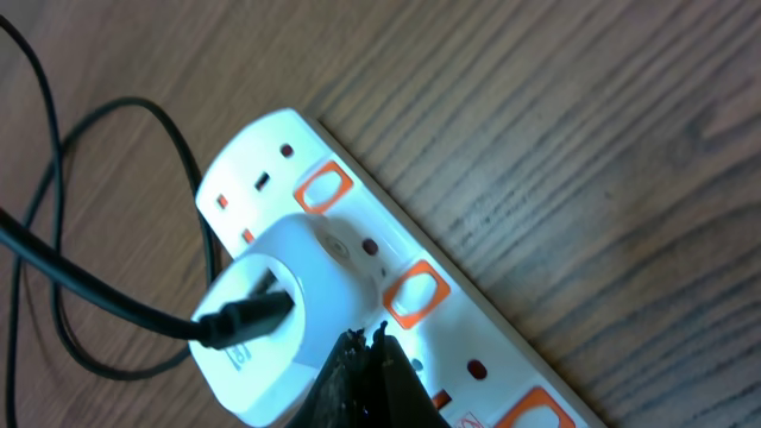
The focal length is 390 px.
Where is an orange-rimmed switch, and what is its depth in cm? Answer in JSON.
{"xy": [419, 290], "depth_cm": 13.5}
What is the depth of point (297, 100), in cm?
18.9
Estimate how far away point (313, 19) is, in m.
0.187
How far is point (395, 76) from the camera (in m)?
0.167
